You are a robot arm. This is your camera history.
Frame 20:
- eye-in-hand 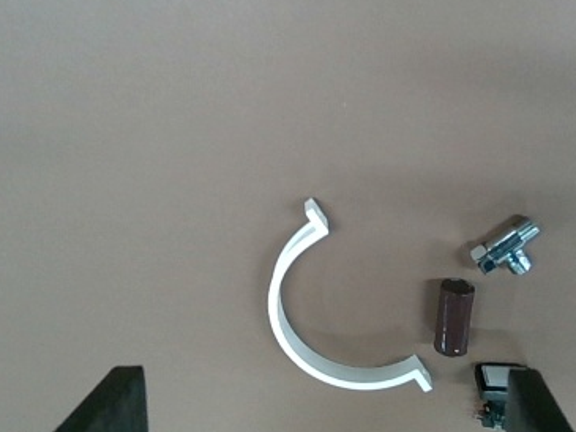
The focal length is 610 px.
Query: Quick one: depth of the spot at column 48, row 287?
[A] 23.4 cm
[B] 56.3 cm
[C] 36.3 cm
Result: [B]
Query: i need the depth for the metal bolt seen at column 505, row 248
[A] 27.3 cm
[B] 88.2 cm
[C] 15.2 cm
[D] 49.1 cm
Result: [D]
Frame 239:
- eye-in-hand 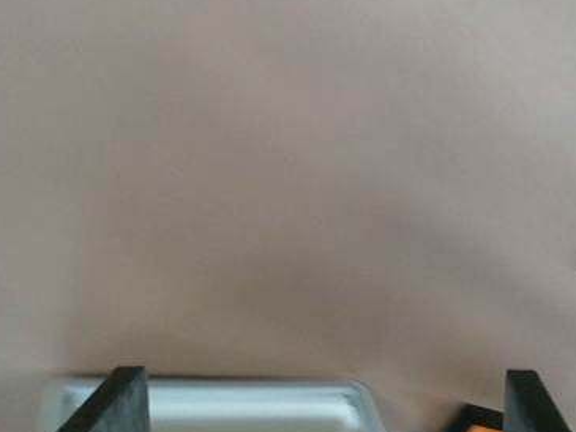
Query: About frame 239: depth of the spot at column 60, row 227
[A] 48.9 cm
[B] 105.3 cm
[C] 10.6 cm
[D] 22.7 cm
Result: [A]
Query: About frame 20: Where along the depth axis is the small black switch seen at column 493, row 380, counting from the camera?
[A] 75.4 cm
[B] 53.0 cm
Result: [B]
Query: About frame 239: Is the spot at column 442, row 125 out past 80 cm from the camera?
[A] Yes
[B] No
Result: [B]
